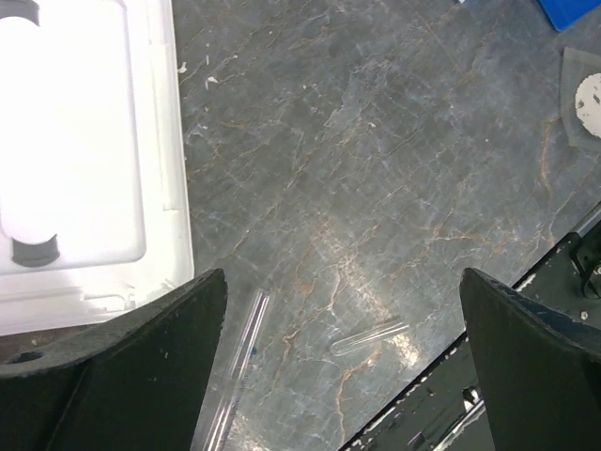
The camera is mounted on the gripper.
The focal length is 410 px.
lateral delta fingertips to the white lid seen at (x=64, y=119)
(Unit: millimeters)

Left by 214 mm.

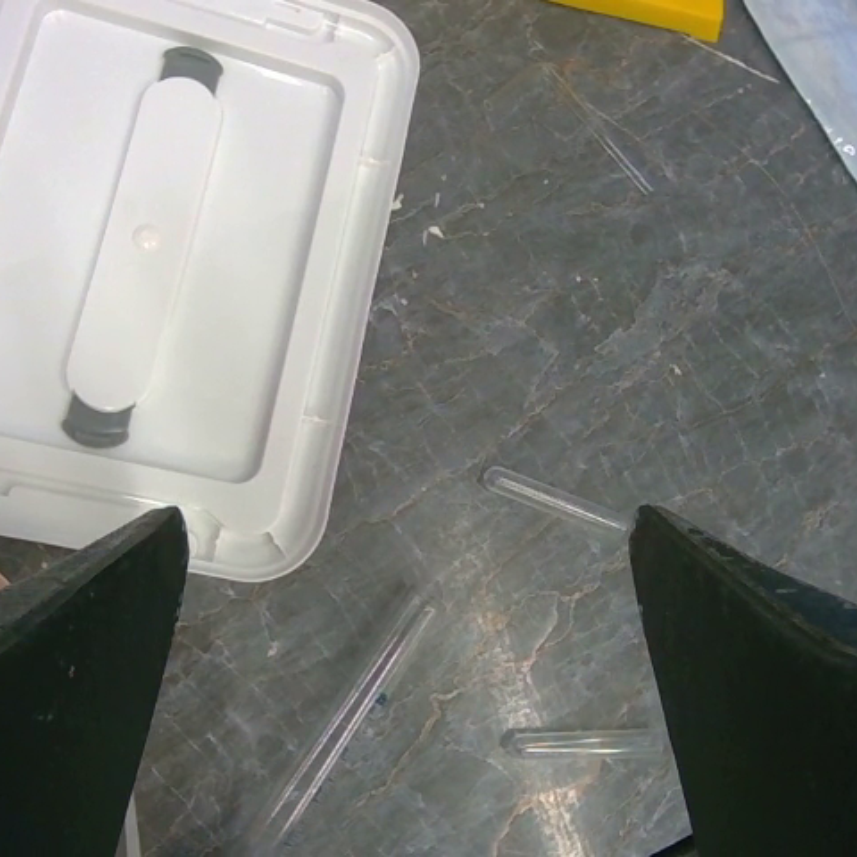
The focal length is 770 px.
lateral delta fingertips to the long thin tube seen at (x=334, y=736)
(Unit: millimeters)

Left by 36 mm.

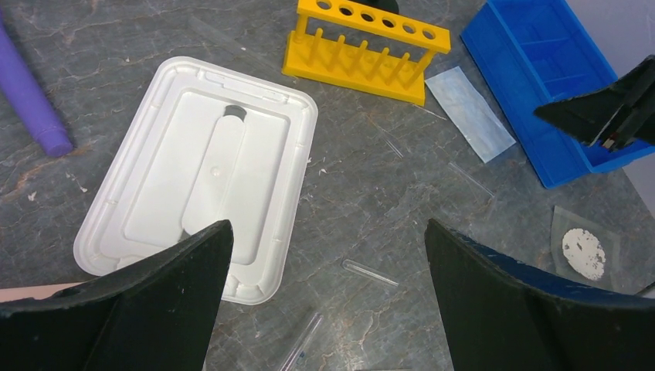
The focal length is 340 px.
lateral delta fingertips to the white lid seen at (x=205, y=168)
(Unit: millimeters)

Left by 156 mm.

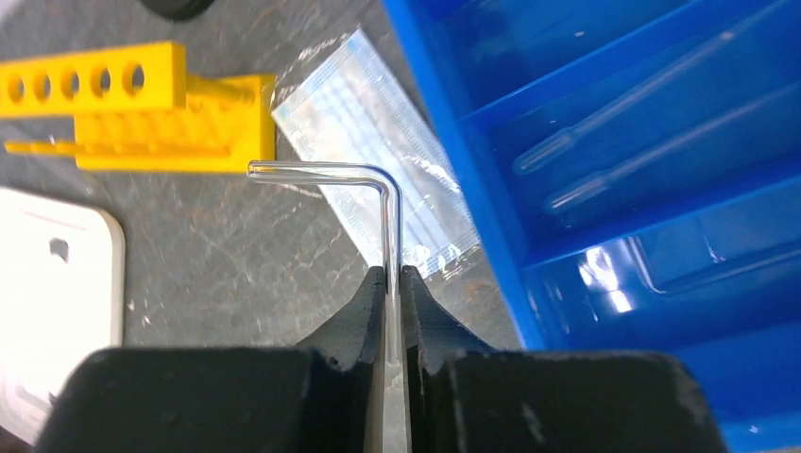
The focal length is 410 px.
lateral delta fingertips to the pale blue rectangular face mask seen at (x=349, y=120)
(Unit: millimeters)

Left by 35 mm.

